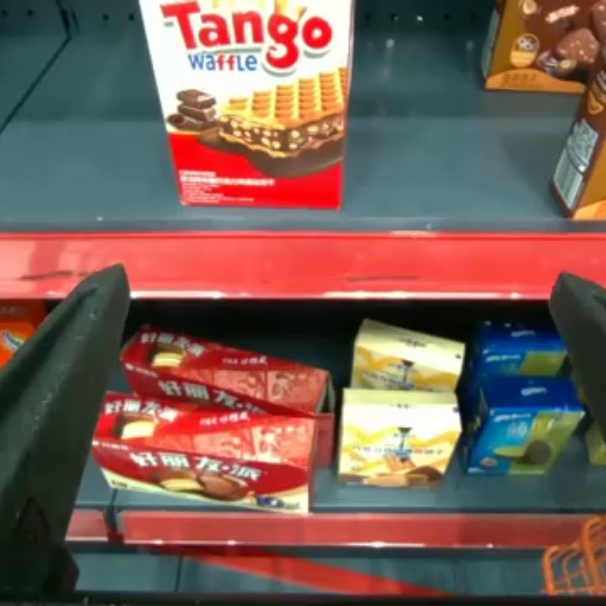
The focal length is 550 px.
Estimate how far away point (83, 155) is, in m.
0.406
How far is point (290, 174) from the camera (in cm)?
34.8
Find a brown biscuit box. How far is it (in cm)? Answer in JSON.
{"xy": [546, 34], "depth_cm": 45.1}
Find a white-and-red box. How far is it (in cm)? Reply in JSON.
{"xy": [249, 56], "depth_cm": 30.3}
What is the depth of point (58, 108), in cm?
45.4
